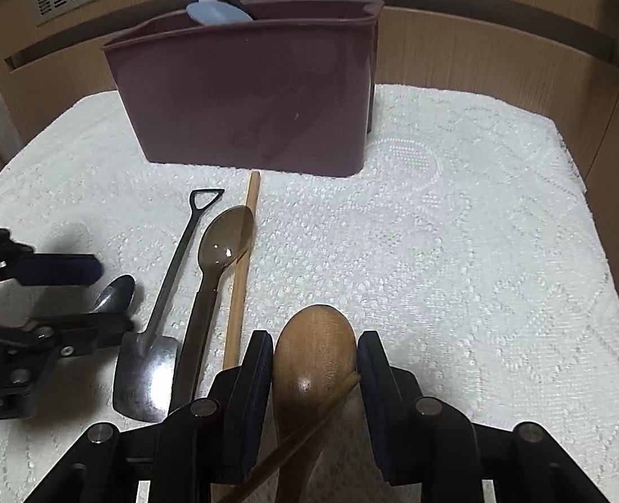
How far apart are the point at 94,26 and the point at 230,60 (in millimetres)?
327

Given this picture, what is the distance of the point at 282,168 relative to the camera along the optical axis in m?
0.227

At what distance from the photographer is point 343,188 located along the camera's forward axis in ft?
0.706

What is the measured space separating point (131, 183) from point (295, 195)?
0.425 ft

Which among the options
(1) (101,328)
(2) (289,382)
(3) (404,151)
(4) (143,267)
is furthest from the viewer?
(3) (404,151)

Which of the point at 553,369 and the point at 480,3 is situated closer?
the point at 553,369

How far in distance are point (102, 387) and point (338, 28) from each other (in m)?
0.209

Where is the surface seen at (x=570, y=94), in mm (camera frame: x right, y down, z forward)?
(259, -156, 249)

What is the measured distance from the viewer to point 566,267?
160mm

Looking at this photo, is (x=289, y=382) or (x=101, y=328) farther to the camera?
(x=101, y=328)

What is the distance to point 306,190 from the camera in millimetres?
215

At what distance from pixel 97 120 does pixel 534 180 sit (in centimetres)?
42.8

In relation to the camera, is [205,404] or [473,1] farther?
[473,1]

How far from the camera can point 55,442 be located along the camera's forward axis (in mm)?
115

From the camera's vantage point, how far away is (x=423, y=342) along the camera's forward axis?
145 mm

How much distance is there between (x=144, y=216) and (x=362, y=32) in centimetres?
17.2

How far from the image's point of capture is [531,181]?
0.209 metres

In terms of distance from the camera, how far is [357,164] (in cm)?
21.8

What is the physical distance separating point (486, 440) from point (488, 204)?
164mm

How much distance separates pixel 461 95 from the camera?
0.288 metres

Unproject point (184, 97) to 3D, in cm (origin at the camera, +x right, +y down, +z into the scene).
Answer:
(-8.0, -9.8, 19.8)

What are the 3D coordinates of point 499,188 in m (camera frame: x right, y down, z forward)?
(0.127, -0.042, 0.206)

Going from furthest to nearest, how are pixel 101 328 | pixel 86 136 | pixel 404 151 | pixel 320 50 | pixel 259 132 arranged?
pixel 86 136
pixel 404 151
pixel 259 132
pixel 320 50
pixel 101 328
